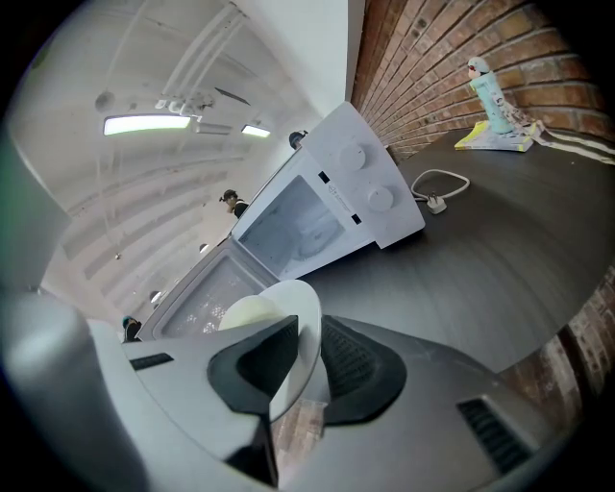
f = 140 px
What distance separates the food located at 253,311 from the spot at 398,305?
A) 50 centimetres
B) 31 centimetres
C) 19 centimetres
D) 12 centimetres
C
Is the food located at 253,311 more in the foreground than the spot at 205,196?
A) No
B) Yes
B
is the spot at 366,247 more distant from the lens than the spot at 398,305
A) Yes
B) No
A
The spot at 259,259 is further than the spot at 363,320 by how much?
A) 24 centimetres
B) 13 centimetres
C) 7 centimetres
A
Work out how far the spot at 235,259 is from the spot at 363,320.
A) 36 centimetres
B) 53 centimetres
A
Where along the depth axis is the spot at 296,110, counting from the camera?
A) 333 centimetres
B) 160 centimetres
A
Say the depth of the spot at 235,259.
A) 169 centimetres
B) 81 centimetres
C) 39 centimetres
C
